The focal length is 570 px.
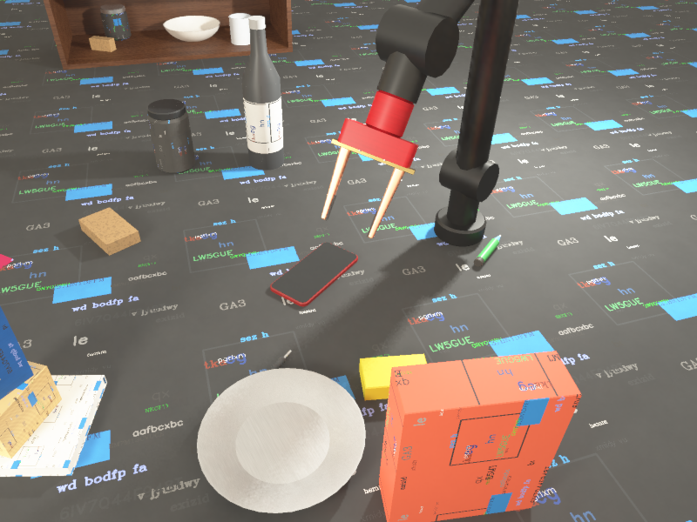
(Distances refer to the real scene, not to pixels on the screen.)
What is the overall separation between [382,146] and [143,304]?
0.452 m

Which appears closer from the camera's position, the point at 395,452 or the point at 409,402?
the point at 409,402

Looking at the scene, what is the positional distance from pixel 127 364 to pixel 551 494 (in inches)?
22.38

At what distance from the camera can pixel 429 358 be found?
31.71 inches

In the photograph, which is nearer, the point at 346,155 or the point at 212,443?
the point at 212,443

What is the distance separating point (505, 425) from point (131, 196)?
0.873 m

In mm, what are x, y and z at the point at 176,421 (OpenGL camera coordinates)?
(-217, -202, -712)

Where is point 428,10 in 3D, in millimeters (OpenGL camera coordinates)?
(95, 300, -675)

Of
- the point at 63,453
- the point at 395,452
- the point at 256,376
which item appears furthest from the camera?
the point at 256,376

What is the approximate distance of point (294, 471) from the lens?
659mm

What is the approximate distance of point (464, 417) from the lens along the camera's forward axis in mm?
504

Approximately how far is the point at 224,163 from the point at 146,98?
1.394 ft

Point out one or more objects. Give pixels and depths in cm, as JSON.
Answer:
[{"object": "marker", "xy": [487, 251], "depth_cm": 98.2}, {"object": "box", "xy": [110, 230], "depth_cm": 98.5}, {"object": "jar", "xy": [171, 136], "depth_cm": 113.2}, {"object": "bottle", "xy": [262, 103], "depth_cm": 111.9}]

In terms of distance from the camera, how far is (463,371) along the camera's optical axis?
1.728 feet

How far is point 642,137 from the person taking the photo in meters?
1.389

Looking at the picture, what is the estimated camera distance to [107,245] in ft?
3.139

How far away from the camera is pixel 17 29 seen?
191.3cm

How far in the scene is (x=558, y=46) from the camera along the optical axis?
1922 millimetres
